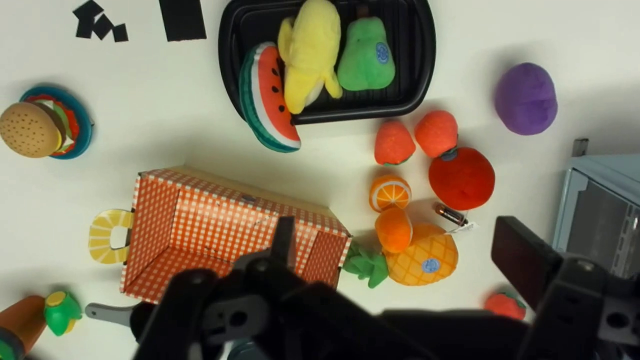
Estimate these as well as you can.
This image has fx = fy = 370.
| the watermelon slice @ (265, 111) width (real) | 5.1 cm. |
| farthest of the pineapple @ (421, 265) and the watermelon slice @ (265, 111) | The pineapple. |
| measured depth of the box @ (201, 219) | 54.6 cm. |
